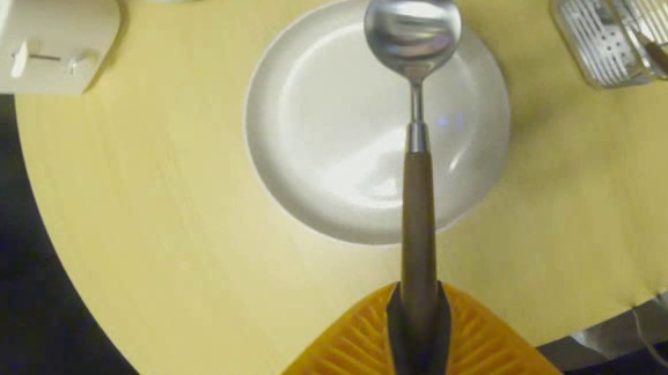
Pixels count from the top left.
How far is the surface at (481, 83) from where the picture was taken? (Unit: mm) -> 258
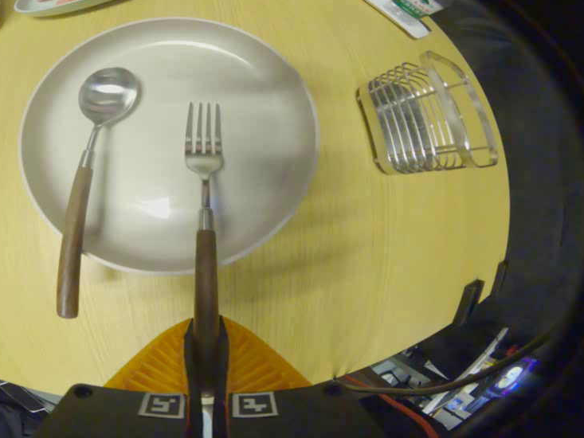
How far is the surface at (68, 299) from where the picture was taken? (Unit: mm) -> 99
